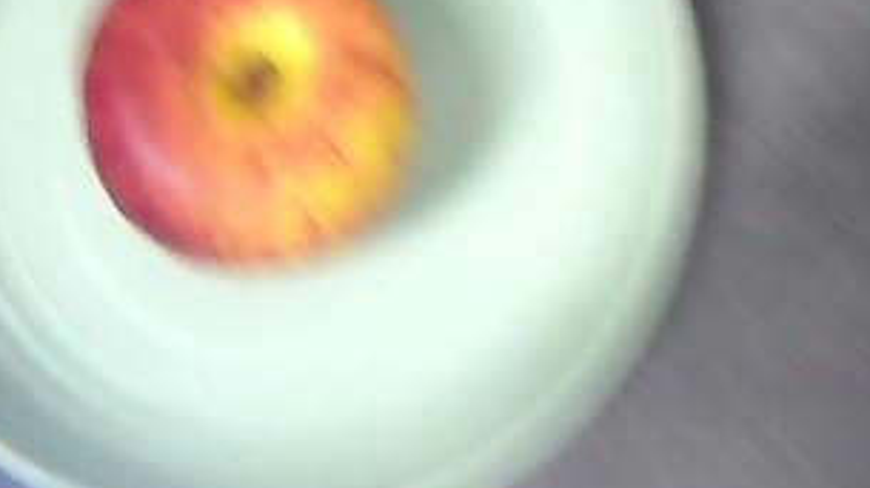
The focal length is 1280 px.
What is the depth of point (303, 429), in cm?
32.1
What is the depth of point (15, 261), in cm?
31.3
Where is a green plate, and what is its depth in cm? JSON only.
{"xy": [329, 403], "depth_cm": 32.1}
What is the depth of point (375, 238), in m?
0.318
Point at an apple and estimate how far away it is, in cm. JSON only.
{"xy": [246, 69], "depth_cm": 25.3}
